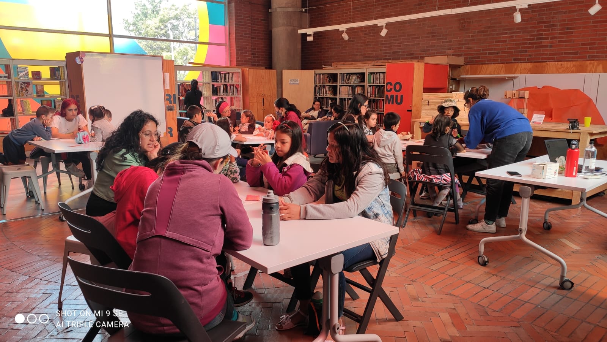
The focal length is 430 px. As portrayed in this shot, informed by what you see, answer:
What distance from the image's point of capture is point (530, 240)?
366cm

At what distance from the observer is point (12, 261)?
366 cm

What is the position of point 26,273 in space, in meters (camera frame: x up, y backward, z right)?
(-0.82, -3.43, -2.21)

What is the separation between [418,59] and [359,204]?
8.17 metres

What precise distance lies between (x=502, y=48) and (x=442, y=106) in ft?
11.9

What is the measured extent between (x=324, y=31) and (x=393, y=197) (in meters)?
9.84

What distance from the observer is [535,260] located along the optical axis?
3666 mm

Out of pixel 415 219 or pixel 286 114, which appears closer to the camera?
pixel 415 219

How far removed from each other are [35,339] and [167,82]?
4.80 meters

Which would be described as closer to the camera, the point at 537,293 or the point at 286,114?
the point at 537,293

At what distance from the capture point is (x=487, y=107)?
14.7ft

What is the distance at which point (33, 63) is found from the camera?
874cm

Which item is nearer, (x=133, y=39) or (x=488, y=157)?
(x=488, y=157)

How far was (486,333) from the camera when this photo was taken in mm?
2562

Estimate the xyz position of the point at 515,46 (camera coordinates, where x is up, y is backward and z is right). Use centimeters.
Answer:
(238, -819, 405)

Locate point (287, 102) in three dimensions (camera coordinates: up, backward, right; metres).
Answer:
(1.21, -7.61, -0.29)

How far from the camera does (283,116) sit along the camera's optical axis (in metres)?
7.55

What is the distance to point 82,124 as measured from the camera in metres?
6.10

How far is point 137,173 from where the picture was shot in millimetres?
2191

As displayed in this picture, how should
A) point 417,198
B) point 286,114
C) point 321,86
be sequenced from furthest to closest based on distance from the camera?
point 321,86
point 286,114
point 417,198

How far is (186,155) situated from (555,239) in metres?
3.67

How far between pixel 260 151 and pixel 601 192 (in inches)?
205

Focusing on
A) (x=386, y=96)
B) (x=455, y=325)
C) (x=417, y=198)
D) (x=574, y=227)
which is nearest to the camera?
(x=455, y=325)
